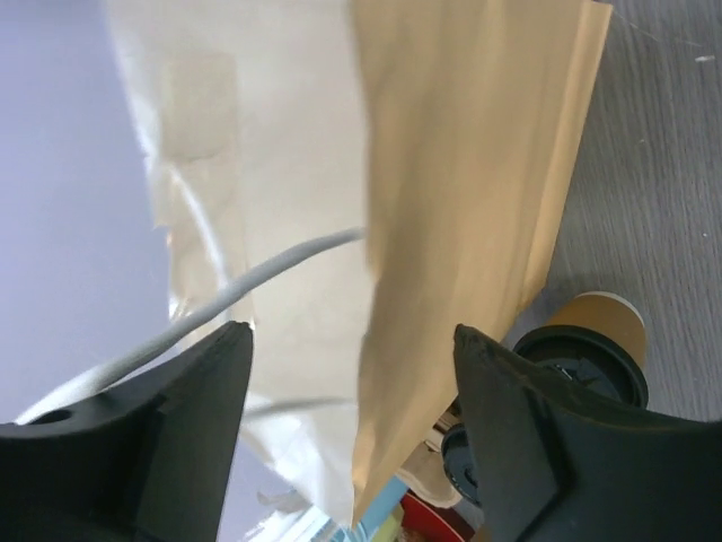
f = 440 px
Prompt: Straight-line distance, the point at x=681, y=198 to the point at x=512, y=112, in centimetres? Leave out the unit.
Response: 17.6

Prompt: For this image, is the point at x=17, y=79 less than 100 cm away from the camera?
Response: yes

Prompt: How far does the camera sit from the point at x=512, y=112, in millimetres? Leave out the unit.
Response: 201

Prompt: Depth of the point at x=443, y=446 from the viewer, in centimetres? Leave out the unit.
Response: 40.0

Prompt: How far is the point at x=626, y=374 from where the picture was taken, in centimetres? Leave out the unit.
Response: 27.4

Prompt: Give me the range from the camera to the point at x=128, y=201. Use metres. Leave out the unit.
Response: 0.630

